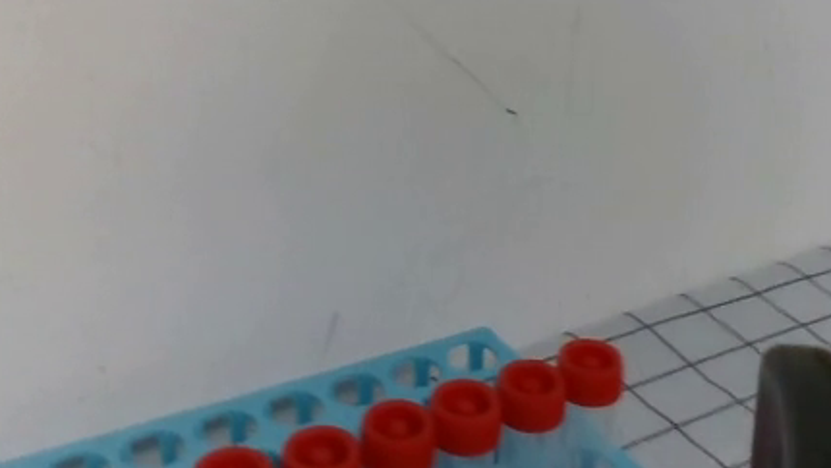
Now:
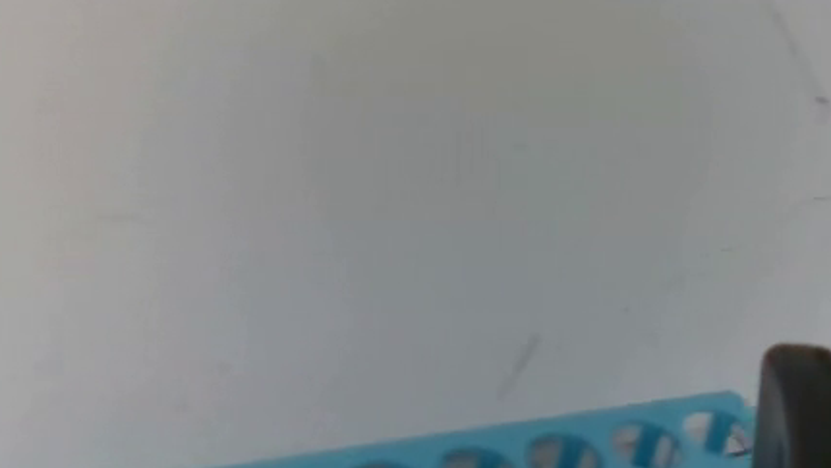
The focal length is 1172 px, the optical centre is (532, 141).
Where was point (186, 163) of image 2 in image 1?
[56, 235]
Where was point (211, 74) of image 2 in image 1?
[62, 175]
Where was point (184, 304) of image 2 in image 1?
[72, 328]
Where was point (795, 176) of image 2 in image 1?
[512, 167]
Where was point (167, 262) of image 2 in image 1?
[55, 302]
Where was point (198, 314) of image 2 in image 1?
[83, 333]
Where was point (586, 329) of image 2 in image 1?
[376, 300]
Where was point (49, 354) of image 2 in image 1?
out of view
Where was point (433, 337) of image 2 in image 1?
[260, 323]
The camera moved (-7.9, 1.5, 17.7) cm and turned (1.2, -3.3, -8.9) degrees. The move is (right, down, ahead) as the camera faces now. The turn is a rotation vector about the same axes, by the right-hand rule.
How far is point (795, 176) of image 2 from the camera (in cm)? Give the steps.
Same point in image 1: (512, 167)
Lens distortion: small
With the camera's turn undone = (512, 167) rotated by (-1.2, 3.3, 8.9) degrees = (574, 193)
Parallax in x = 574 - 795 = -221 px
Pixels from centre = 574 - 532 = 42 px
Depth = (focal length * move right - pixels from centre * move ahead) / parallax = (1172 * (-7.9) - 42 * 17.7) / (-221) = (-9258.8 - 743.4) / (-221) = -10002.2 / (-221) = 45.3 cm
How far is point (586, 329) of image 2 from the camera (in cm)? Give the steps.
Same point in image 1: (376, 300)
Lens distortion: small
With the camera's turn undone = (376, 300) rotated by (-1.2, 3.3, 8.9) degrees = (419, 303)
Parallax in x = 419 - 586 = -167 px
Pixels from centre = 419 - 532 = -113 px
Depth = (focal length * move right - pixels from centre * move ahead) / parallax = (1172 * (-7.9) - (-113) * 17.7) / (-167) = (-9258.8 - (-2000.1)) / (-167) = -7258.7 / (-167) = 43.5 cm
